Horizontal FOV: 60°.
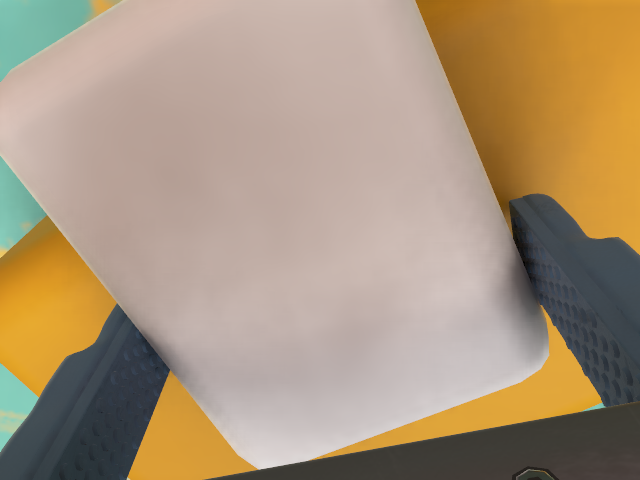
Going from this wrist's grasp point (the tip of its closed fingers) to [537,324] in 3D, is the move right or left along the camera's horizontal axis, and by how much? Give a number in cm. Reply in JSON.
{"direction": "right", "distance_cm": 4.7}

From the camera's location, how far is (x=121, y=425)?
11.9 centimetres

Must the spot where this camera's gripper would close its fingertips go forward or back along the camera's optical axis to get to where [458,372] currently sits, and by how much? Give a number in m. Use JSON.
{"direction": "back", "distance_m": 0.022}

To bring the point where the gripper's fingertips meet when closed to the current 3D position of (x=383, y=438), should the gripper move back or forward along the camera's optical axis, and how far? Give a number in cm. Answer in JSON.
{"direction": "forward", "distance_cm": 4.8}

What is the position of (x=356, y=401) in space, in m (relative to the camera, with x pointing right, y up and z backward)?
(0.009, -0.039, -0.135)

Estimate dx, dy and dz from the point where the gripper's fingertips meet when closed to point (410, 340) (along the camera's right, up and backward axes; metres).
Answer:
(0.016, -0.014, 0.026)

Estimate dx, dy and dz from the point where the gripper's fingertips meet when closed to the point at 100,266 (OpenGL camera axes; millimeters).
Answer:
(-52, 3, 31)

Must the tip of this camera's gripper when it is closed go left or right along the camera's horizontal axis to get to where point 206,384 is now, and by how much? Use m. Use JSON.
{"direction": "left", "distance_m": 0.031}

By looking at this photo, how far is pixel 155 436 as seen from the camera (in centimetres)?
20.0

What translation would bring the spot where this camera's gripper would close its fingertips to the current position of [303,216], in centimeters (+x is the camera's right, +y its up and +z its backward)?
(-0.8, 1.4, 3.9)

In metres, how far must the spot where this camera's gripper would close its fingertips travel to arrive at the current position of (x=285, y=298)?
0.032

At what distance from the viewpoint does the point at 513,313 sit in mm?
125

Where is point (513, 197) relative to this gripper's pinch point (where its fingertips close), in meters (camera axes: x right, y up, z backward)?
(0.051, 0.021, -0.006)

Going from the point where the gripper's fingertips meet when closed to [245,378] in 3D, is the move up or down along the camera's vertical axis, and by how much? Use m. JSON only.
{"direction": "down", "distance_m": 0.024}

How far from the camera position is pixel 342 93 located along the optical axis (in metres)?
0.103

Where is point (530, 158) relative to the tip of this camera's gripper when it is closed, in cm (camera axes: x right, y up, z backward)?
(5.4, 3.1, -0.1)

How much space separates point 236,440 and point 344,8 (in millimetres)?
106

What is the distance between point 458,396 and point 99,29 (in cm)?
11.2

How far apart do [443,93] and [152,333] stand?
8.3 cm

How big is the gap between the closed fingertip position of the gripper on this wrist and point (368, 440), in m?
0.081
